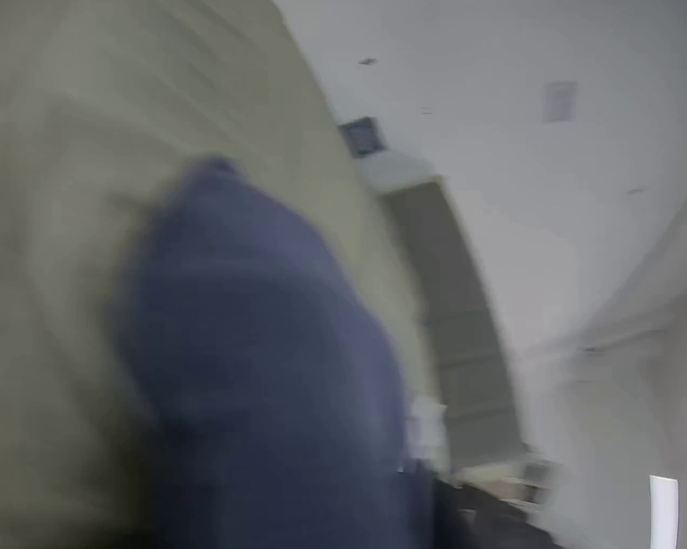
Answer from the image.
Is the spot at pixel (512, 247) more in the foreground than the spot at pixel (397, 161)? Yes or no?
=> no
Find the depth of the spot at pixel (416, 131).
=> 1.15 meters
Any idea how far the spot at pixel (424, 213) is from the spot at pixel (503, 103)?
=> 0.59 meters
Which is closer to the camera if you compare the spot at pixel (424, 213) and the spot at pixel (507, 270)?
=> the spot at pixel (424, 213)
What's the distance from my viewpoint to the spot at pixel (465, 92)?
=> 1.00 meters
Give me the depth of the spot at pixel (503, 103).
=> 1.01 meters
